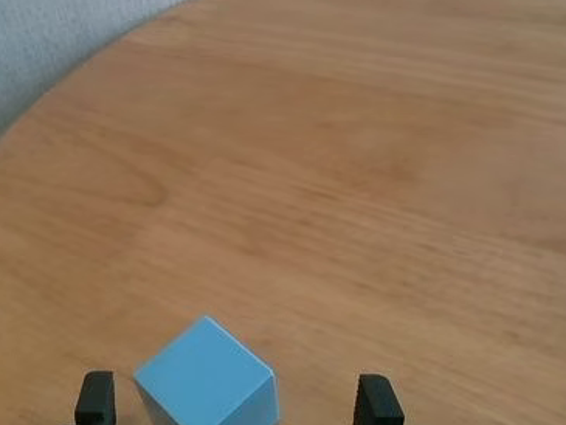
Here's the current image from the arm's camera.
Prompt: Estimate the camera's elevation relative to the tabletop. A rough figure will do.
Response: 18 cm

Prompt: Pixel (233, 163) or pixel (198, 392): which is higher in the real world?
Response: pixel (198, 392)

